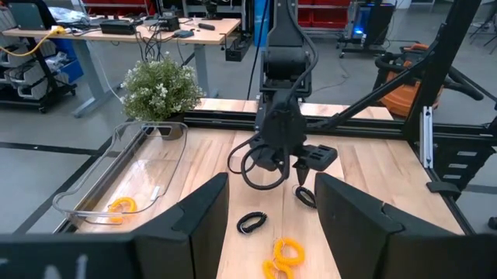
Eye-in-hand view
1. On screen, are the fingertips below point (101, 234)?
No.
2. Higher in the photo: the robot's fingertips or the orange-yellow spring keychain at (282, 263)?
The robot's fingertips are higher in the photo.
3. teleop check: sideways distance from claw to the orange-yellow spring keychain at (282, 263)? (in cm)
Roughly 4.1 cm to the right.
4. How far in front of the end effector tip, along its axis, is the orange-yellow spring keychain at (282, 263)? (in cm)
About 22.4 cm along the axis.
